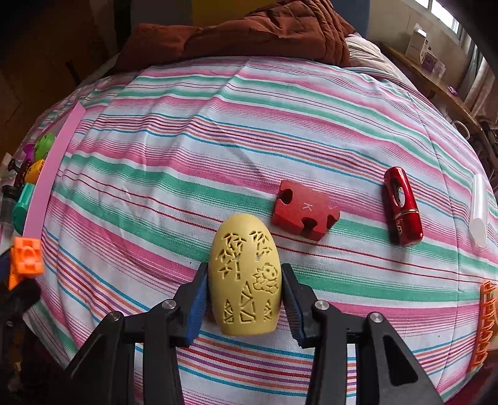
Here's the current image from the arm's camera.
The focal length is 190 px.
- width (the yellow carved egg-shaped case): 40 mm.
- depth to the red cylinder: 117 mm.
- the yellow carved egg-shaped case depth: 96 mm.
